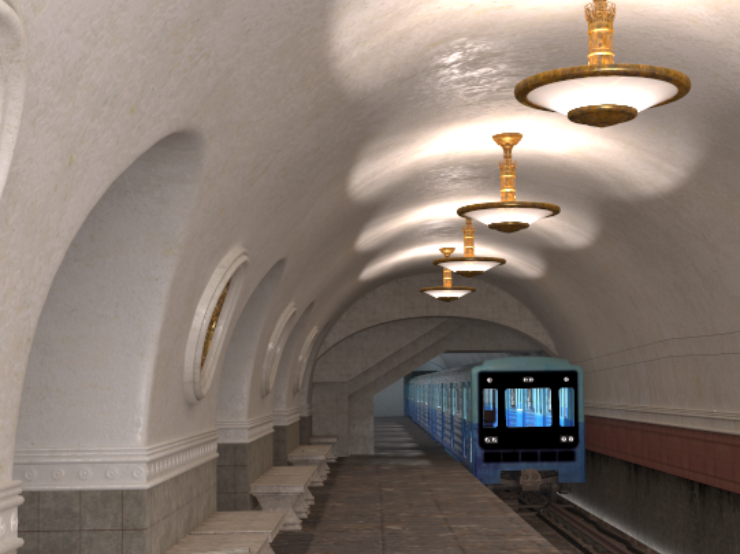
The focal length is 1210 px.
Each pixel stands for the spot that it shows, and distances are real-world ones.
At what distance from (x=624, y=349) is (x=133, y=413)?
42.8 feet

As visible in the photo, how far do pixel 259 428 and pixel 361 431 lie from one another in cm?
1376

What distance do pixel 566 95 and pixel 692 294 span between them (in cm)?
806

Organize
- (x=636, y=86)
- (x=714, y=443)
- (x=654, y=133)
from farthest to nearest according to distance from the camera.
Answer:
(x=714, y=443)
(x=654, y=133)
(x=636, y=86)

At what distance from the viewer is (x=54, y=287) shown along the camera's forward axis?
24.1ft

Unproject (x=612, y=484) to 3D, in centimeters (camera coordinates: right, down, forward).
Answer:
(438, 376, 2162)

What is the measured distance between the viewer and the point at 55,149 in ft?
14.3

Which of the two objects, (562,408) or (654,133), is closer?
(654,133)

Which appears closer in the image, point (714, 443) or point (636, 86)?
point (636, 86)

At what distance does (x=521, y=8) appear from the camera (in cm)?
777

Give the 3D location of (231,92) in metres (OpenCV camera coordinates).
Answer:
(-0.69, -0.92, 6.16)

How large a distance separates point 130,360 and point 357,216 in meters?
6.80

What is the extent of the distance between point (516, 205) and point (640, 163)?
1.45 m

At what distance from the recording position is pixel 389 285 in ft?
85.8

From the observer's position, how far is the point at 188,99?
18.4 feet

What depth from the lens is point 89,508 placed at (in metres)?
7.40

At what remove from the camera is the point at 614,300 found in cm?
1818

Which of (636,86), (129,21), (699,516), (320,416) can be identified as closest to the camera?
(129,21)

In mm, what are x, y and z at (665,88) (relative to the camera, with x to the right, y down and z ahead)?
(1651, -1055, 6737)

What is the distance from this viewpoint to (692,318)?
14723mm

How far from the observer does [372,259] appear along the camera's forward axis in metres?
19.7

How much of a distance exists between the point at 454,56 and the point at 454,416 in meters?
19.6
